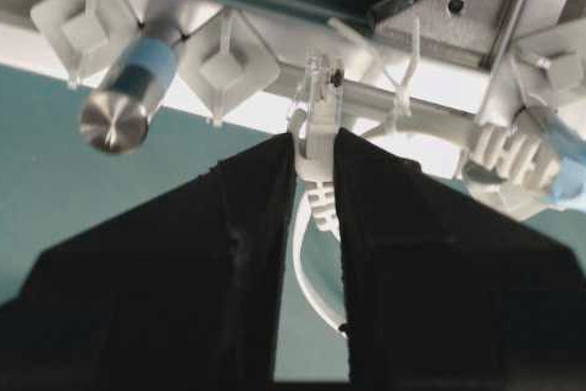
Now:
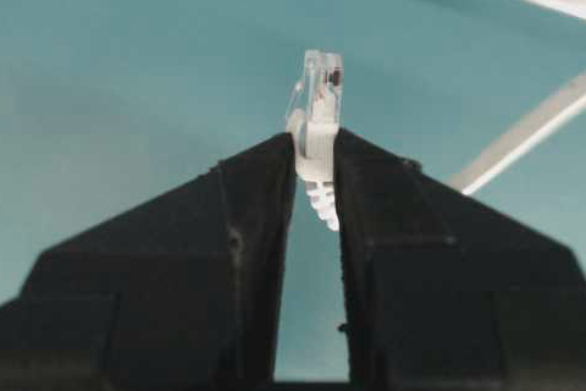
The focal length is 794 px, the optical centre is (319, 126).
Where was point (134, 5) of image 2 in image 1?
out of view
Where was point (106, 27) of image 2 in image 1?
out of view
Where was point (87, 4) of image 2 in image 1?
out of view
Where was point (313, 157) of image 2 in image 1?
moved
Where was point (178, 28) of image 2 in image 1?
out of view
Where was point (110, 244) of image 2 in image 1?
on the gripper
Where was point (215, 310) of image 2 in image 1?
on the gripper
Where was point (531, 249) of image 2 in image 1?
on the gripper
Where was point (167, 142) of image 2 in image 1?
out of view
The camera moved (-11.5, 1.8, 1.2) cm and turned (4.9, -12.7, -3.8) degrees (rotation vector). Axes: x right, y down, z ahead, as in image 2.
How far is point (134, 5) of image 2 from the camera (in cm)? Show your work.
Match in image 1: out of view, so can't triangulate
Depth by eye ~ 24.6 cm
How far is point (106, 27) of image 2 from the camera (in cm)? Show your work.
Match in image 1: out of view, so can't triangulate
Depth by eye ~ 25.0 cm
